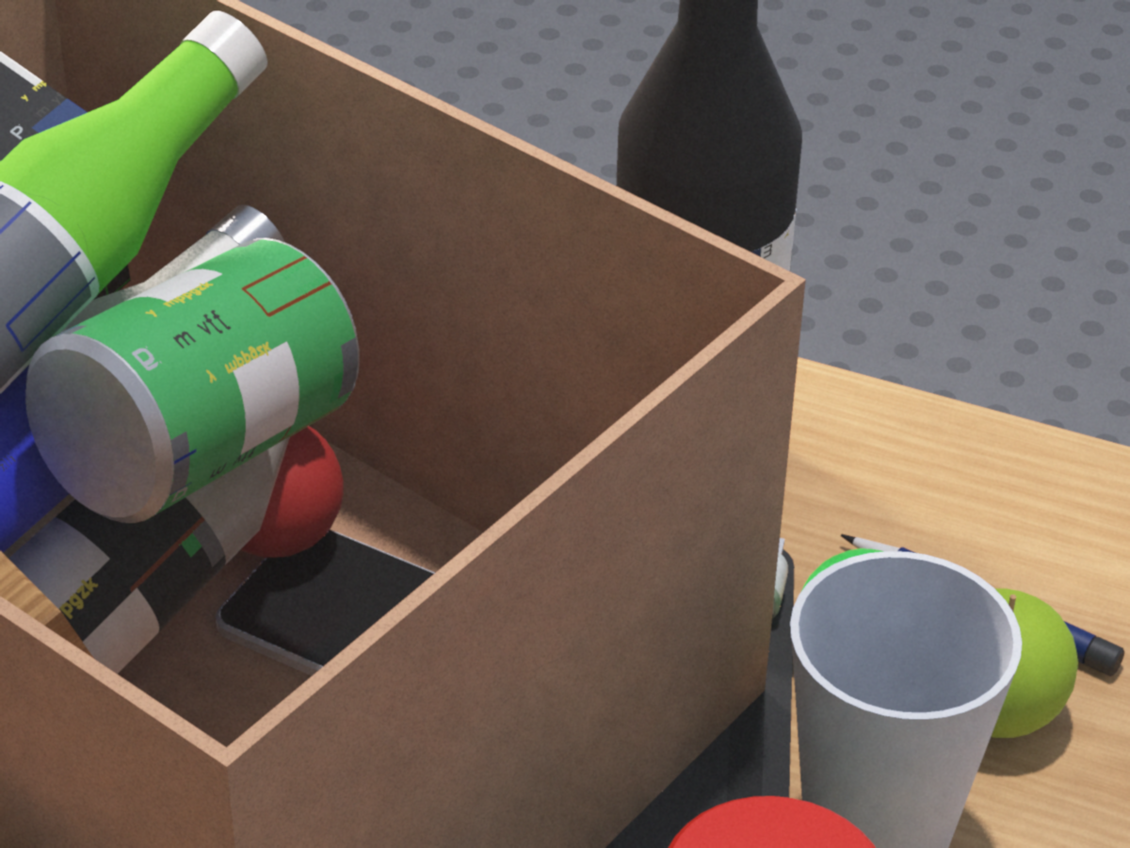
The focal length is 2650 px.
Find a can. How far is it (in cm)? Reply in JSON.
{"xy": [191, 379], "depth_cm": 94.8}
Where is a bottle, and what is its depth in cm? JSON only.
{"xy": [104, 185], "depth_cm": 97.8}
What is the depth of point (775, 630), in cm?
113.6
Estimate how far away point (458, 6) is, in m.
2.73
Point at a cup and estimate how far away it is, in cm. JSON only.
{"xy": [902, 663], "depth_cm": 104.9}
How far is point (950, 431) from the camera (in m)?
1.24
